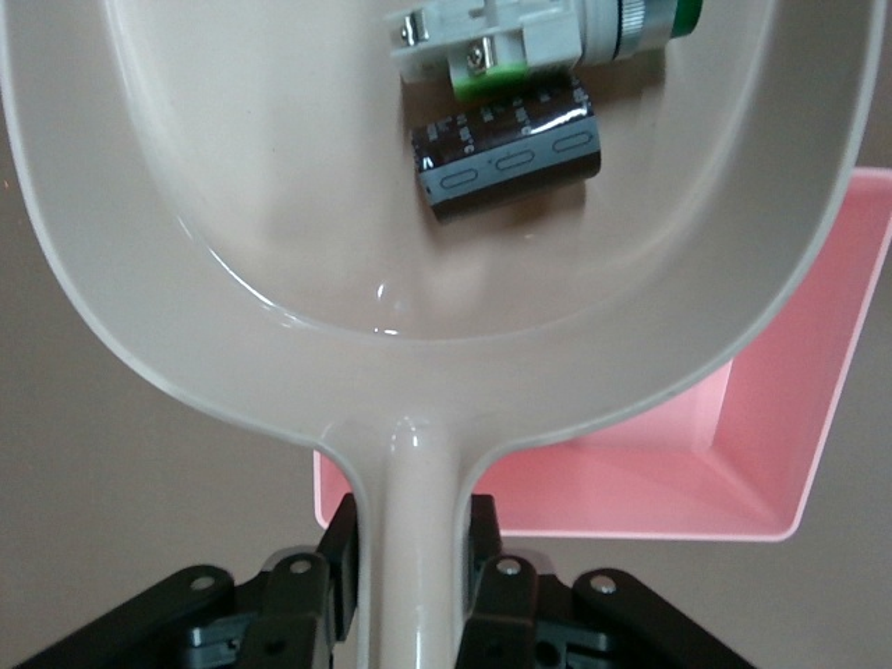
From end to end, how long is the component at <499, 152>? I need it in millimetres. approx. 60 millimeters
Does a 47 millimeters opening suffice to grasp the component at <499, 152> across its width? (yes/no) yes
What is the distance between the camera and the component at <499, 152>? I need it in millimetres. approx. 178 millimeters
